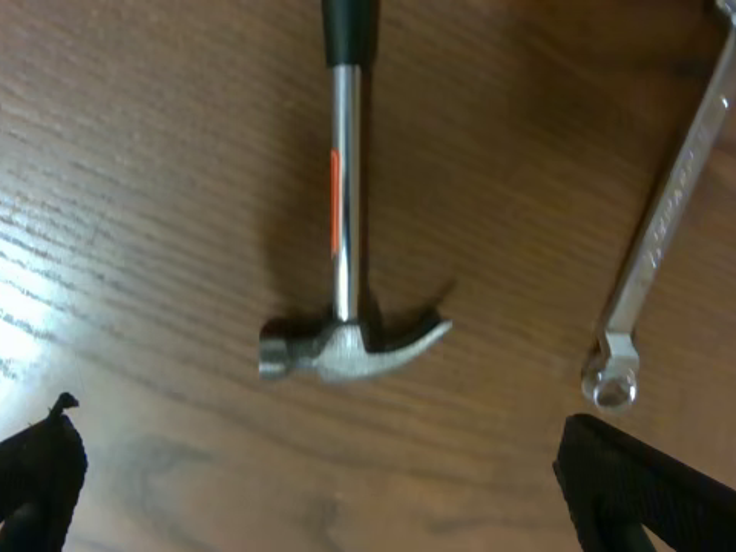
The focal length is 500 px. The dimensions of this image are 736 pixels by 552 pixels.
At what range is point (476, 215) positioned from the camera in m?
0.18

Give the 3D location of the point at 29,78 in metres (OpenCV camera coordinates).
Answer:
(-0.100, -0.058, 0.136)

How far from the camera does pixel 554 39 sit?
0.559 feet

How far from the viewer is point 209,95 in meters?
0.15

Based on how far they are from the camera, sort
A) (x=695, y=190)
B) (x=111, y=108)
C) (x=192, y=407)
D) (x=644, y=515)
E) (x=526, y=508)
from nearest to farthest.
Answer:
1. (x=644, y=515)
2. (x=111, y=108)
3. (x=192, y=407)
4. (x=695, y=190)
5. (x=526, y=508)

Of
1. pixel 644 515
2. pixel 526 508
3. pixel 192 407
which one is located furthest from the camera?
pixel 526 508

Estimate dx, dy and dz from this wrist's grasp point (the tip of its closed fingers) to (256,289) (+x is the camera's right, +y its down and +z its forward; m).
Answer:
(-0.028, -0.030, 0.074)

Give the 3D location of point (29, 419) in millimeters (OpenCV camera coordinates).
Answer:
(-118, 50, 162)

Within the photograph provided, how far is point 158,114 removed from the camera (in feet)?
0.48

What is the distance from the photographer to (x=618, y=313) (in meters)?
0.20

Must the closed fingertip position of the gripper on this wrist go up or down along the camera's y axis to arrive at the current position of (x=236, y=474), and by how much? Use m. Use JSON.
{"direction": "down", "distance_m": 0.042}

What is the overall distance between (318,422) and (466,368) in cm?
6.1

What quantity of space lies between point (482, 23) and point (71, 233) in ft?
0.49

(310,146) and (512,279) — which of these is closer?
(310,146)

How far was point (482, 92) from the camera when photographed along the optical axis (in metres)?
0.17

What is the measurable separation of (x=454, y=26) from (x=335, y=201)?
6.8 centimetres

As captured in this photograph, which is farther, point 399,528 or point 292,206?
point 399,528

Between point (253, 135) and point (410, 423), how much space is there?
0.403 feet

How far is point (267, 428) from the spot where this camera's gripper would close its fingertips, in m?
0.10

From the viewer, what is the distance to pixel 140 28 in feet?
0.46

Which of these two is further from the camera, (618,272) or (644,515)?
(618,272)

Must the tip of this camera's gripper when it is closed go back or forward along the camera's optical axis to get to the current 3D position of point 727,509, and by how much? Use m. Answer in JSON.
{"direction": "back", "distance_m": 0.028}

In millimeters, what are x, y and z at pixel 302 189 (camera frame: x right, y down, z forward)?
(-22, -29, 164)

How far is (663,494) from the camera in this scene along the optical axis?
71 mm

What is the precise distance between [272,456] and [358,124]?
125mm

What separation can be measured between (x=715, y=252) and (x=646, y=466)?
167mm

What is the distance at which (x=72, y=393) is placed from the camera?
16.3 centimetres
